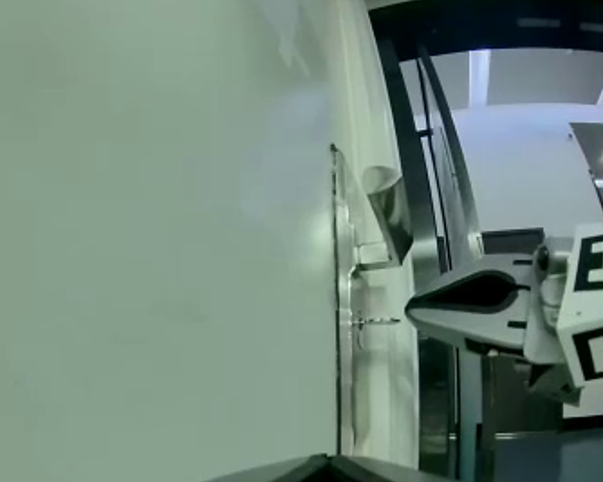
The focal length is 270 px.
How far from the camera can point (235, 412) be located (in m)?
0.105

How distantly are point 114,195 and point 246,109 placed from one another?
11.0 cm

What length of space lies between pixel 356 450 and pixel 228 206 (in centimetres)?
24.1

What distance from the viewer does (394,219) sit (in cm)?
19.0

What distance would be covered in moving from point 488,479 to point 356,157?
718mm

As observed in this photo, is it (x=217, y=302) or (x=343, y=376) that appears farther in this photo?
(x=343, y=376)

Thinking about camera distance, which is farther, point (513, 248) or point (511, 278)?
point (513, 248)

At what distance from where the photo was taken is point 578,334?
10.1 cm

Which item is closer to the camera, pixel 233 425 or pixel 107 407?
pixel 107 407

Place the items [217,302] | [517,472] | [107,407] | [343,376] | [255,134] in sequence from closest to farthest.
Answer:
[107,407] < [217,302] < [255,134] < [343,376] < [517,472]

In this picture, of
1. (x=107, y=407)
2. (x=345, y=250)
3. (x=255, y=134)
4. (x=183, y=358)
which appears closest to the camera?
(x=107, y=407)

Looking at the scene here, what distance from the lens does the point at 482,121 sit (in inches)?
136.68

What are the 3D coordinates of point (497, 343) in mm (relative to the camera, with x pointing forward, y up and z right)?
(154, -66, 139)

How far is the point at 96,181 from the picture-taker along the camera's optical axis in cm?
7.6

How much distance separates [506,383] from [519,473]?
0.982 meters

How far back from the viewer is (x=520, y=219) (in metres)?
2.779

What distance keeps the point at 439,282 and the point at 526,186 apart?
3.874m

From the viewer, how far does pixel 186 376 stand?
0.089 m

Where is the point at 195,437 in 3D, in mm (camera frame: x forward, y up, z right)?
(82, -72, -42)

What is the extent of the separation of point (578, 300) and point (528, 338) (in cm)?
4.3

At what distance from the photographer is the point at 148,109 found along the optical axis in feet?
0.327

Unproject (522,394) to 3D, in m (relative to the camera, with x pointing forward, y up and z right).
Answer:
(2.020, -1.489, 2.355)

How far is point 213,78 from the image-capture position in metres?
0.141
